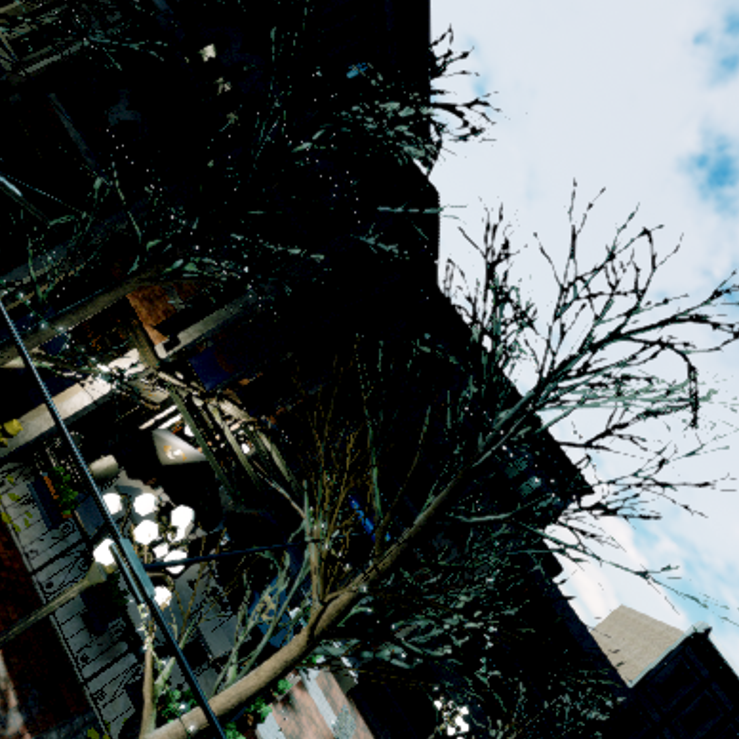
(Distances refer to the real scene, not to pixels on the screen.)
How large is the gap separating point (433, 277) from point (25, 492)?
404 inches

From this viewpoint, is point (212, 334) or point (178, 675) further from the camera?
point (178, 675)

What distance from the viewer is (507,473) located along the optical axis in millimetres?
27506

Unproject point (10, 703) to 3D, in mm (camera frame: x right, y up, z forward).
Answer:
(-4747, -4446, 9581)

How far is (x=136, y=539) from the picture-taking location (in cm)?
745

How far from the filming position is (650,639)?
3334cm

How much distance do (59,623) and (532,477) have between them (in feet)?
66.2

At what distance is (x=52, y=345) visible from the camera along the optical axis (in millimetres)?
18555

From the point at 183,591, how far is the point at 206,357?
7359mm

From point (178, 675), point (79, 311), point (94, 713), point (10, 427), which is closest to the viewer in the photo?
point (79, 311)

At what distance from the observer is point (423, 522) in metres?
7.07

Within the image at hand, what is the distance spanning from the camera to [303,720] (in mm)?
18814

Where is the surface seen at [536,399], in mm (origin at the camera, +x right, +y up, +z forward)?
(1862, -302, 6570)

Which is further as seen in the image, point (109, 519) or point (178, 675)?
point (178, 675)

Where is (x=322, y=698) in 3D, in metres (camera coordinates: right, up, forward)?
(-1.28, -10.50, 21.43)

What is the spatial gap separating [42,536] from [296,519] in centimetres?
1613

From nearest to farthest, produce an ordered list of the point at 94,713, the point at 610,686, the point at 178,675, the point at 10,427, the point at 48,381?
the point at 94,713 < the point at 10,427 < the point at 178,675 < the point at 48,381 < the point at 610,686

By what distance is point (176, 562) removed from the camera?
9.62ft

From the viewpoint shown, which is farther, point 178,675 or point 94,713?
point 178,675

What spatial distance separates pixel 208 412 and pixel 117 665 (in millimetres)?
5173

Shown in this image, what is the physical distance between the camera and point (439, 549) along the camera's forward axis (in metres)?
27.1

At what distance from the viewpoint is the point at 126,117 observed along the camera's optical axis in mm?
13805

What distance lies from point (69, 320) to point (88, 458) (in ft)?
20.6
